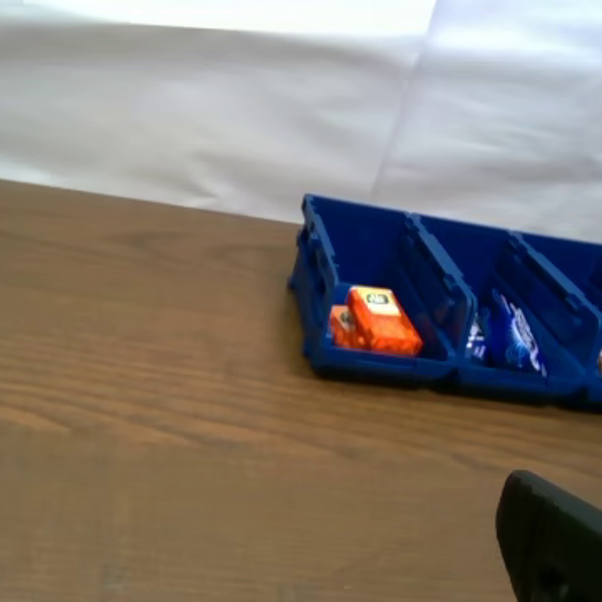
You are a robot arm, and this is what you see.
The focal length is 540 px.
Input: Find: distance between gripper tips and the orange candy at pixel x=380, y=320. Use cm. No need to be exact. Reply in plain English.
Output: It measures 31 cm.
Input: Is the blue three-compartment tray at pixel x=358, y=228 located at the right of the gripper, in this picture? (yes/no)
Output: Yes
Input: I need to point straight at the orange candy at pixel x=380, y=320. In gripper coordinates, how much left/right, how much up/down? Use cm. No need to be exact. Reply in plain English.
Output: Go 9 cm right and 11 cm down.
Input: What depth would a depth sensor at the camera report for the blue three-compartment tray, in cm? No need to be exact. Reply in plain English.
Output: About 48 cm.
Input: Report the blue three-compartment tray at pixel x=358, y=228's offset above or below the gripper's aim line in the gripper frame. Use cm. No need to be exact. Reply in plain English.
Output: It's 8 cm down in the gripper's frame.
